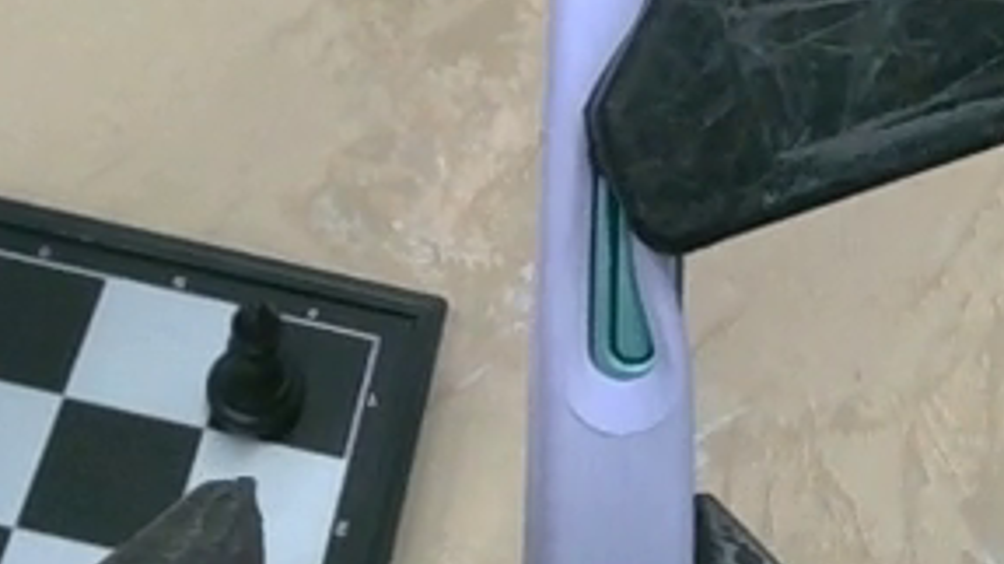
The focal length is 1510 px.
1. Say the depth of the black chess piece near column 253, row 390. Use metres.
The black chess piece near column 253, row 390 sits about 0.364 m away.
